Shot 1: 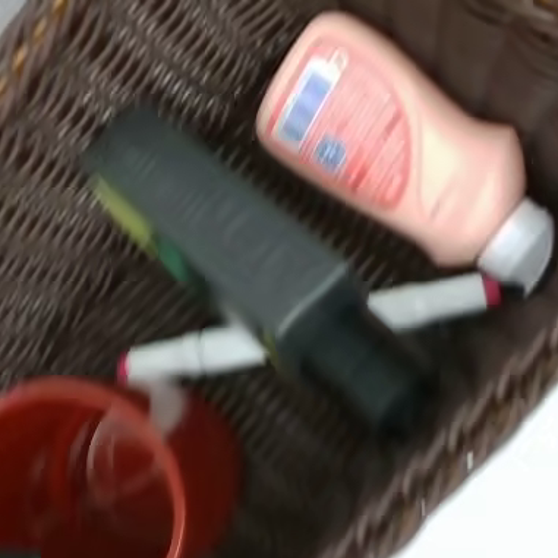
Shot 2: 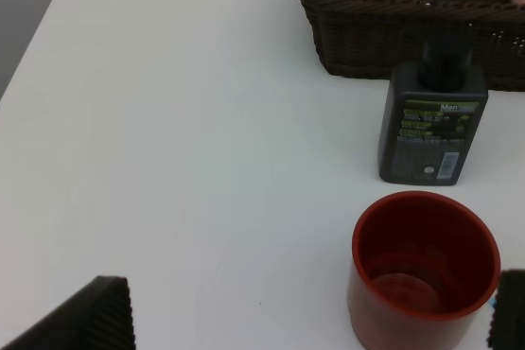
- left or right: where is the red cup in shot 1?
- left
